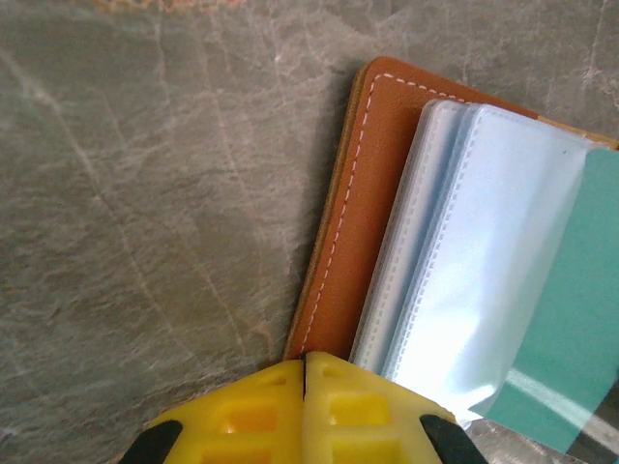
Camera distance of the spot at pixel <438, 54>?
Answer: ~8.2 cm
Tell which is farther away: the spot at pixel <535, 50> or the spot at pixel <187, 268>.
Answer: The spot at pixel <535, 50>
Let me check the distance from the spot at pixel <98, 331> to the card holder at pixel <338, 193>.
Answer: ~5.2 cm
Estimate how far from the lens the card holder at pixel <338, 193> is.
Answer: ~7.7 cm
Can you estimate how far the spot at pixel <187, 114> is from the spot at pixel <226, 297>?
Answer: ~3.6 cm
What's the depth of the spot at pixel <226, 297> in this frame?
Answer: ~7.8 cm
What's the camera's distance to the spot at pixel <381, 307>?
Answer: ~8.5 cm
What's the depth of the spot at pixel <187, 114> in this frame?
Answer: ~6.2 cm
